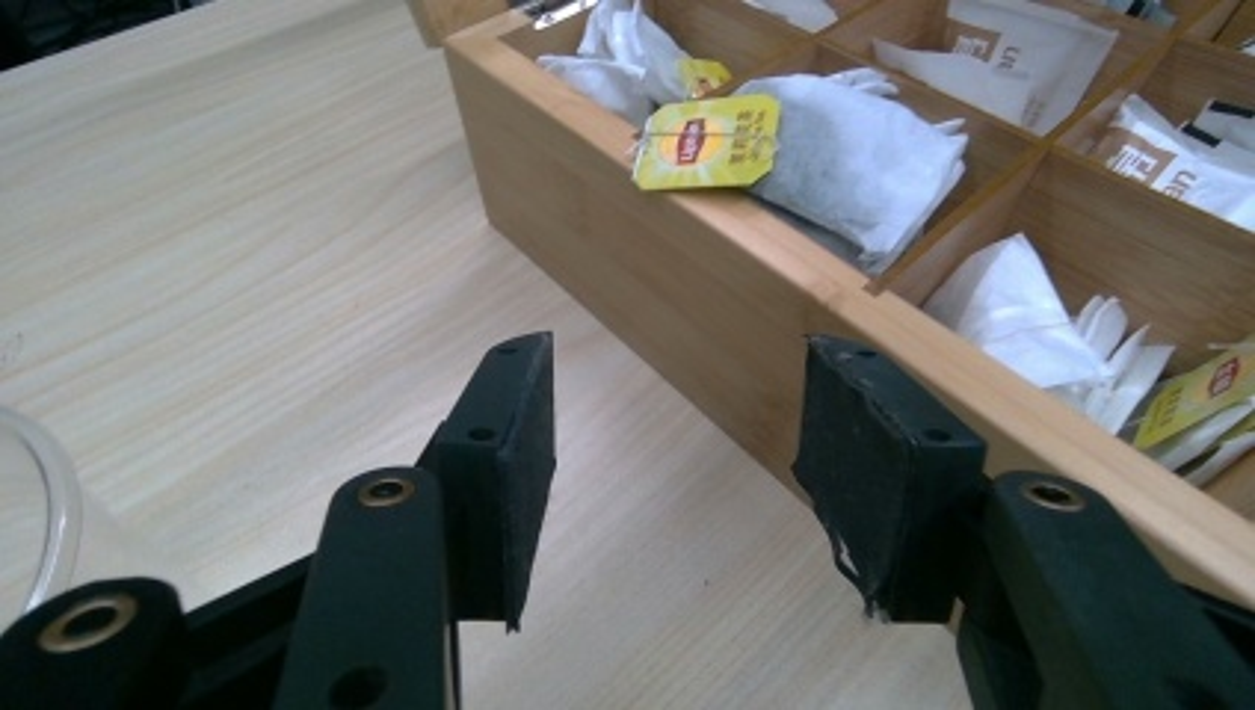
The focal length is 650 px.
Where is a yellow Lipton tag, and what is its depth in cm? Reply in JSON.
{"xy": [708, 140], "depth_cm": 15.1}
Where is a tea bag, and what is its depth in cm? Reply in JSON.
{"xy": [865, 173], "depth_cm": 14.1}
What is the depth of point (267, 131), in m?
0.301
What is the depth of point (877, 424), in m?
0.079
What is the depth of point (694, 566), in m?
0.173
